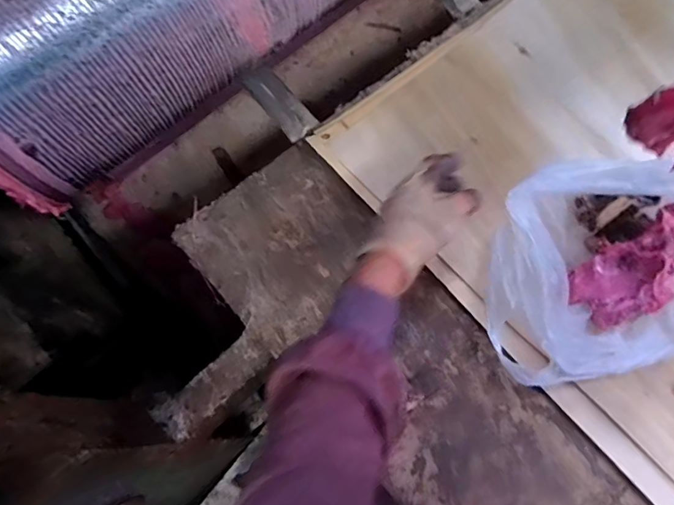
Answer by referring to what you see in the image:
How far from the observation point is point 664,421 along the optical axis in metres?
0.446

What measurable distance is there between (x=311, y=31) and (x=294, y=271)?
2.395ft

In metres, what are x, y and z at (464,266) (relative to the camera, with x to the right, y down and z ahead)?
(0.143, 0.015, 0.514)

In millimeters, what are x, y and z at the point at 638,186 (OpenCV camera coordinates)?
(295, -65, 427)

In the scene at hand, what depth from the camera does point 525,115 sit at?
1.943 feet

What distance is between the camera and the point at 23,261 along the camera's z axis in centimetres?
75.0

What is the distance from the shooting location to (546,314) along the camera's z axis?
410 millimetres

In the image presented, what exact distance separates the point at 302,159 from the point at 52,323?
0.351 metres

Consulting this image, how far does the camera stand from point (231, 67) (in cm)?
44.4

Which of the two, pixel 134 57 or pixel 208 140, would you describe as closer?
pixel 134 57

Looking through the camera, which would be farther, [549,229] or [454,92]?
[454,92]

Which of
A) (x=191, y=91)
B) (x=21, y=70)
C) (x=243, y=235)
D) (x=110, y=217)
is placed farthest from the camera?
(x=110, y=217)

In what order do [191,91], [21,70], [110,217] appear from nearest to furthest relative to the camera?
[21,70]
[191,91]
[110,217]

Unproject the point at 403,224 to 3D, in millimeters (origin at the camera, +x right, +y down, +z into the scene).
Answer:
(54, -22, 372)

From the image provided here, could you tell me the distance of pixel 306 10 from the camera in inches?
17.74

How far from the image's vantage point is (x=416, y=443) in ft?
1.577

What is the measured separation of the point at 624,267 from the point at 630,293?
28mm

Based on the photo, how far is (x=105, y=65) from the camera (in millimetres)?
377

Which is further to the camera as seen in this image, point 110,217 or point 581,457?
point 110,217

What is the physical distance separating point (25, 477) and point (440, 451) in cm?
34.0

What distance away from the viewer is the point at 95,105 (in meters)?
0.390

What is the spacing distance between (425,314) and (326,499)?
0.275 meters

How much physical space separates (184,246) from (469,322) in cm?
33.5
